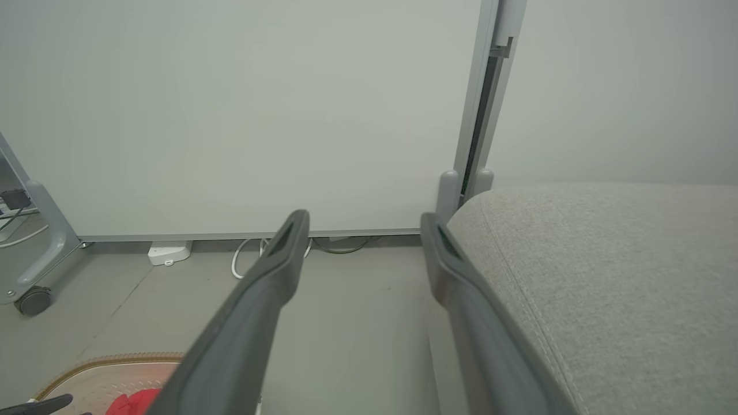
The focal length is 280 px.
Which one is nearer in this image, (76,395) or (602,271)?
(602,271)

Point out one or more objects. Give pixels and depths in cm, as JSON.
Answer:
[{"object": "white wall panel", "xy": [230, 115], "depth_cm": 53.1}, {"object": "red clothing", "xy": [136, 400], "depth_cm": 34.8}, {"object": "grey seat", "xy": [605, 259], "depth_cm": 22.4}, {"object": "basket", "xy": [104, 371], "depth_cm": 35.4}]

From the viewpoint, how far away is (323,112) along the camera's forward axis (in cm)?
53.4

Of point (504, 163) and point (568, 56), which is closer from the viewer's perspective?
point (568, 56)

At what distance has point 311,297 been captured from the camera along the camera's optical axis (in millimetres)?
627

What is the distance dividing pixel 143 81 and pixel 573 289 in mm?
688

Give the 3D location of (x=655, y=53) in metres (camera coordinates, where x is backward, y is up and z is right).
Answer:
(-0.482, 0.282, 0.533)

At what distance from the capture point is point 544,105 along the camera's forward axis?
538mm

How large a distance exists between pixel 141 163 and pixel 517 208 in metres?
0.699

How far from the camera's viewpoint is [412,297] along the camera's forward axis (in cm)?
62.6

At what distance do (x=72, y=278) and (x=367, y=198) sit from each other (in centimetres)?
75.6

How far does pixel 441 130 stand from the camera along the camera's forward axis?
563 millimetres

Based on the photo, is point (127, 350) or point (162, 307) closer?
point (127, 350)

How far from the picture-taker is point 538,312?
0.209m

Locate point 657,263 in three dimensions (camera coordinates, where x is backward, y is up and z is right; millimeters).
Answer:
(-211, -46, 231)

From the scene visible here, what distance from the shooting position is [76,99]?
49.9 centimetres

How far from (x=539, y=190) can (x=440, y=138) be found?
26.9 cm

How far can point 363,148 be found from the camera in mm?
578
